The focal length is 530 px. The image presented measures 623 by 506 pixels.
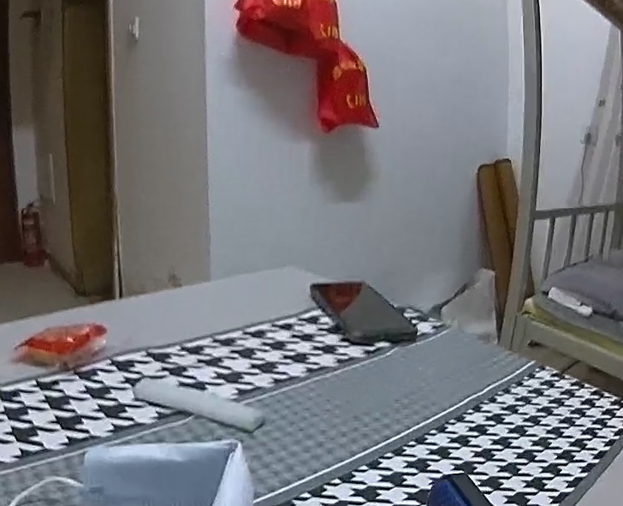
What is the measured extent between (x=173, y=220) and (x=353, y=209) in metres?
0.630

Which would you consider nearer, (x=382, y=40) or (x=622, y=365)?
(x=622, y=365)

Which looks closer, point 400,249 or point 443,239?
point 400,249

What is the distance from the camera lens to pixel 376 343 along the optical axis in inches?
20.87

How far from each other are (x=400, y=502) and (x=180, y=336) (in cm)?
30.2

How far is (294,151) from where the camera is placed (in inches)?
65.55

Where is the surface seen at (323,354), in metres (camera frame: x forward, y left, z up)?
(0.499, -0.013, -0.097)

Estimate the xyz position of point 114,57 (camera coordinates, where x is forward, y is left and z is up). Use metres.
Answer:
(1.973, 0.773, 0.832)

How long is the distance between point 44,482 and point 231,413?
0.482ft

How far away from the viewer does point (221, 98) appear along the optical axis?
1467 millimetres

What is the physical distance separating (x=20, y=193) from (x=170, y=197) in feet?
7.984

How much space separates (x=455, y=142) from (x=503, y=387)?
1.890m

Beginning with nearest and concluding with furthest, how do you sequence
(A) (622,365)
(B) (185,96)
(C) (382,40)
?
(A) (622,365) → (B) (185,96) → (C) (382,40)

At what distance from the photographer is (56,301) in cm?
275.4

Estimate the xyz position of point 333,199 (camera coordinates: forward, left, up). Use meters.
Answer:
(1.809, -0.077, 0.185)

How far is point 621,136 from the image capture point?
1.974 metres

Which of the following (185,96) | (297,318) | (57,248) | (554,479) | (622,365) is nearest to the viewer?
(554,479)

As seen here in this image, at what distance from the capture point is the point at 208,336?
1.722 feet

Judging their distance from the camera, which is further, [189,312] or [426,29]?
[426,29]

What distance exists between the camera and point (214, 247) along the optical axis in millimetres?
1549

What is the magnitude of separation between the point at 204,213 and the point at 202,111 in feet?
1.000

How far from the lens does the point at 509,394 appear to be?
0.435 meters

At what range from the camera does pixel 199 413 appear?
37.5 cm
